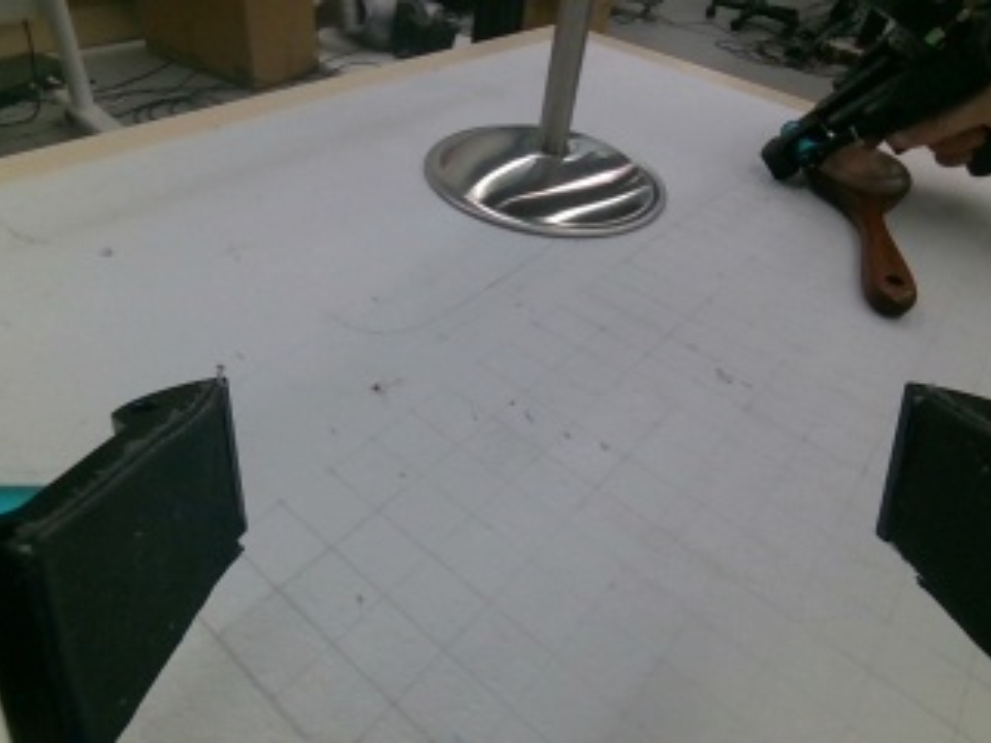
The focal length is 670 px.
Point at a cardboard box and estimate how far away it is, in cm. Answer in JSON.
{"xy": [249, 38], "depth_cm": 201.8}
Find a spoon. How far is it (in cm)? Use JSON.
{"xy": [859, 178], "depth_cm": 42.5}
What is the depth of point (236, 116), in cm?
44.1
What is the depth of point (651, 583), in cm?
21.1
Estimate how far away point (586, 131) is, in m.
0.487
